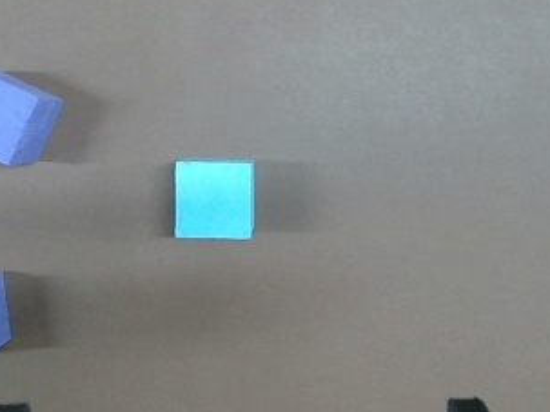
- Work out how far point column 220, row 307 is from the camera's viewpoint. Spell it out.
- sixty-one centimetres
- What depth would a depth sensor at the camera report for the light blue cube near column 213, row 196? Spell it out.
- fifty-four centimetres
- If I drew a straight line from the light blue cube near column 213, row 196 to point column 120, row 220, how long would it be? Spell it out.
- eleven centimetres
- need distance point column 24, row 233 to point column 220, row 307
Spell it out.
- eighteen centimetres
- How much distance separates the camera from point column 543, row 260? Spell it out.
- sixty centimetres
- I'd like the distance from the camera to point column 349, row 409. Spell it out.
- sixty-two centimetres
- Estimate how far from the lens point column 316, row 387 is. Spell it out.
- sixty-two centimetres
